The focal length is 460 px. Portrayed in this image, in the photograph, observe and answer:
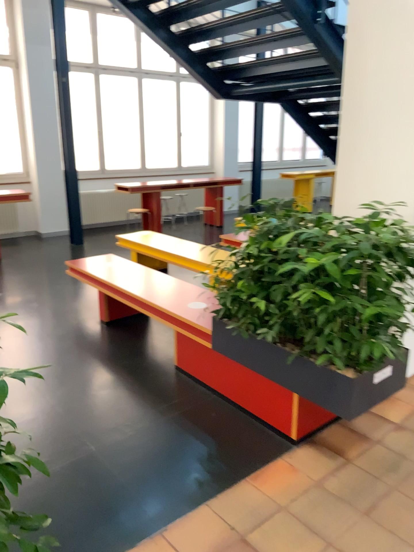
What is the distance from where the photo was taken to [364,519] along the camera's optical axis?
1994 mm

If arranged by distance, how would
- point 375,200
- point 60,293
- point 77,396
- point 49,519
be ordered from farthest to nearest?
1. point 60,293
2. point 77,396
3. point 375,200
4. point 49,519

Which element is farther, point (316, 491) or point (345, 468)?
point (345, 468)

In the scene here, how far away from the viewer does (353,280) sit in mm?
2109

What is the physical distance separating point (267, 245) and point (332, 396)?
2.66 feet

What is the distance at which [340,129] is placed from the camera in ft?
9.94

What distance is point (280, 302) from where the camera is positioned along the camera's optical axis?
2.40m

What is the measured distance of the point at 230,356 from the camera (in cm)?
276

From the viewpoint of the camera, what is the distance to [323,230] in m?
2.30

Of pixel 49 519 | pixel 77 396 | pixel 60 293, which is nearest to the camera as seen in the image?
pixel 49 519

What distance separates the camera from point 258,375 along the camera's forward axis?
257cm

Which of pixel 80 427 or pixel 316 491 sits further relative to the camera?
pixel 80 427

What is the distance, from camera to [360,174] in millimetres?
2990

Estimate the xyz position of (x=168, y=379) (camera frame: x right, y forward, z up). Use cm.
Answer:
(-26, 316, -75)

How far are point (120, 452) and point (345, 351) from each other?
1263 millimetres

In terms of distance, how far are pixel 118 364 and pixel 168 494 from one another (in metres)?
1.35

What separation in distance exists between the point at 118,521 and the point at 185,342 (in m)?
1.30

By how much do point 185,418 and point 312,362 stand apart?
35.8 inches

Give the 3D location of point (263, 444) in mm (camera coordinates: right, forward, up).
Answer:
(306, 2486, -937)

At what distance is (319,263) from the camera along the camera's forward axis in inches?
82.2

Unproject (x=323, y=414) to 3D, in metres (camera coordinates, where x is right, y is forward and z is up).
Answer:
(0.67, 2.65, -0.83)

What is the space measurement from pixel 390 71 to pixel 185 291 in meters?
2.00

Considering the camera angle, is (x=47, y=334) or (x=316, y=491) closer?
(x=316, y=491)
